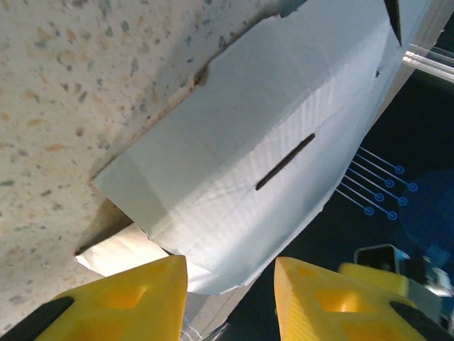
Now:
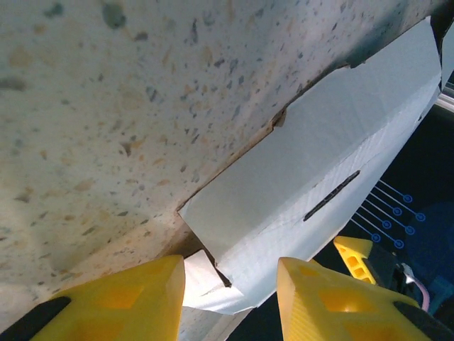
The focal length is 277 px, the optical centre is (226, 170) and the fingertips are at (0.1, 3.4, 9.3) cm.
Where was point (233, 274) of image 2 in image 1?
[178, 248]
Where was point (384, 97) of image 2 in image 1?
[324, 49]
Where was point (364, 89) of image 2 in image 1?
[299, 41]
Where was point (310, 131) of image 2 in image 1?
[241, 89]
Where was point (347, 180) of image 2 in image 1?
[302, 144]
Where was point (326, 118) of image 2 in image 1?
[257, 73]
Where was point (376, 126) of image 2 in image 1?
[318, 81]
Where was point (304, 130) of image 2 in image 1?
[234, 88]
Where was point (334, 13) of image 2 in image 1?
out of view
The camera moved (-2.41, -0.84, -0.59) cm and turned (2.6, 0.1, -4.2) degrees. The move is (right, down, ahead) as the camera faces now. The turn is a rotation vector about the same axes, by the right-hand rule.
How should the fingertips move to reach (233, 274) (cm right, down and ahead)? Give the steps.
In image 1: (178, 248)
Lens distortion: small
With the camera's turn undone = (178, 248) rotated by (-2.6, -0.1, 4.2) degrees = (171, 258)
Shift in x = 171 − 233 = -62 px
Pixels from centre = 171 − 226 = -55 px
Depth = (focal length × move right − pixels from centre × move ahead) / shift = (277 × (-2.41) − (-55) × (-0.59)) / (-62) = (-667.57 − 32.45) / (-62) = -700.02 / (-62) = 11.3 cm
Right of the camera = (x − centre x) × depth / focal length = (233 − 226) × 11.3 / 277 = 0.3 cm
Down from the camera = (y − centre y) × depth / focal length = (274 − 170) × 11.3 / 277 = 4.2 cm
Offset = (right, down, depth) − fingertips = (0.3, 4.2, 11.3) − (0.1, 3.4, 9.3) = (0.2, 0.8, 2.0) cm
Is that point where the fingertips would close? maybe
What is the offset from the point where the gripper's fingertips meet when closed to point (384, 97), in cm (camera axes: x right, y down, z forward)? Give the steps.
In image 1: (324, 49)
Lens distortion: small
With the camera's turn undone = (324, 49) rotated by (-2.6, -0.1, 4.2) degrees = (330, 71)
Shift in x = 330 − 384 = -54 px
Pixels from centre = 330 − 226 = 104 px
Depth = (focal length × move right − pixels from centre × move ahead) / shift = (277 × (-2.41) − 104 × (-0.59)) / (-54) = (-667.57 − (-61.36)) / (-54) = -606.21 / (-54) = 11.2 cm
Right of the camera = (x − centre x) × depth / focal length = (384 − 226) × 11.2 / 277 = 6.4 cm
Down from the camera = (y − centre y) × depth / focal length = (97 − 170) × 11.2 / 277 = -3.0 cm
Offset = (right, down, depth) − fingertips = (6.4, -3.0, 11.2) − (0.1, 3.4, 9.3) = (6.3, -6.4, 1.9) cm
Is that point where the fingertips would close? no
